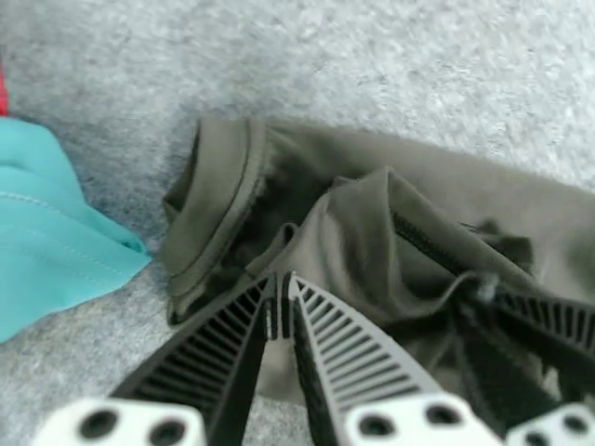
Operator: what's the real distance the smooth teal shirt located at [55, 233] to the spot at [78, 283]
A: 12.3 centimetres
B: 1.9 centimetres
C: 3.5 centimetres
D: 6.6 centimetres
Robot: B: 1.9 centimetres
Operator: Determine the distance from the spot at [557, 287] to the spot at [479, 85].
A: 16.2 centimetres
B: 9.5 centimetres
Robot: B: 9.5 centimetres
Operator: Give the depth of the smooth teal shirt located at [55, 233] relative to the camera.
A: 3.4 centimetres
B: 14.3 centimetres
C: 1.6 centimetres
D: 6.9 centimetres
Robot: B: 14.3 centimetres
Operator: depth from camera for the spot at [557, 287]
A: 8.8 centimetres
B: 17.4 centimetres
C: 2.2 centimetres
D: 4.4 centimetres
Robot: B: 17.4 centimetres
